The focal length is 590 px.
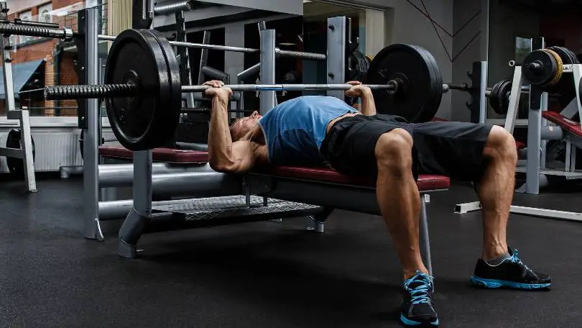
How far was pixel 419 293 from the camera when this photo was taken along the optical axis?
164cm

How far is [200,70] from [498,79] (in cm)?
456

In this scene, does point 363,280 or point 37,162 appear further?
point 37,162

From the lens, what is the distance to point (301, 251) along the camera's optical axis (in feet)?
8.26

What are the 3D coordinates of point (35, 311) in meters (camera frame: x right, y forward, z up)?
(-0.72, 1.66, -0.41)

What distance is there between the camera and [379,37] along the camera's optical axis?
7.33 metres

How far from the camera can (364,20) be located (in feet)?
24.5

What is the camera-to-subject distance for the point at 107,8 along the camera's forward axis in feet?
18.4

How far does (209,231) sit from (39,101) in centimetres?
335

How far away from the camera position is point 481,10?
757 cm

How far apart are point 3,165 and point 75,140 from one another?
2.15ft

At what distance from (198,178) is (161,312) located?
3.40 feet

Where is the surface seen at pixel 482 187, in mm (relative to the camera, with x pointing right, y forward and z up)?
(628, 1941, -77)

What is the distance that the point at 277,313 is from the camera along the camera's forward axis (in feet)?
5.48

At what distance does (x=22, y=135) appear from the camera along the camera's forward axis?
4570 mm

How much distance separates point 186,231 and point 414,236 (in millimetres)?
1611

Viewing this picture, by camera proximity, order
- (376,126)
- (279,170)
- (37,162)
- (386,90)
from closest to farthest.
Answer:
(376,126) → (279,170) → (386,90) → (37,162)

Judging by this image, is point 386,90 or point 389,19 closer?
point 386,90

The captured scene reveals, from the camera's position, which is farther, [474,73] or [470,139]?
[474,73]

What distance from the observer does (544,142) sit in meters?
5.35

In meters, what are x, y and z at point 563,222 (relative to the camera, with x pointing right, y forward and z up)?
(1.54, 3.35, -0.33)

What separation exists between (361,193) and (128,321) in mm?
808

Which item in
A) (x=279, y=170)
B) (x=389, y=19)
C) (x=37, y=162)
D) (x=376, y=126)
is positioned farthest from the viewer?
(x=389, y=19)
